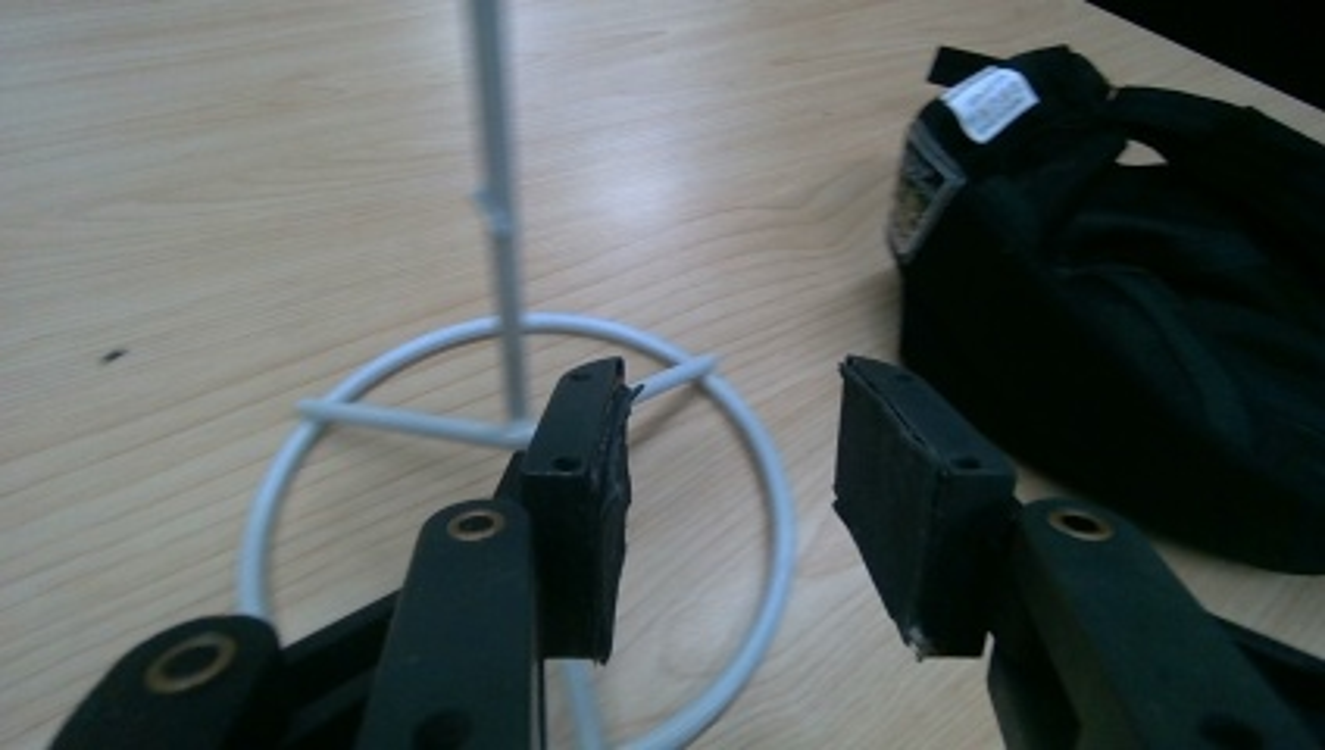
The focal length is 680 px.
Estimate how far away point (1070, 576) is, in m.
0.060
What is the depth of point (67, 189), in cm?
24.4
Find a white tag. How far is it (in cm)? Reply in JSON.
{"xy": [992, 98], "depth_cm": 21.3}
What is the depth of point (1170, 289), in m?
0.237
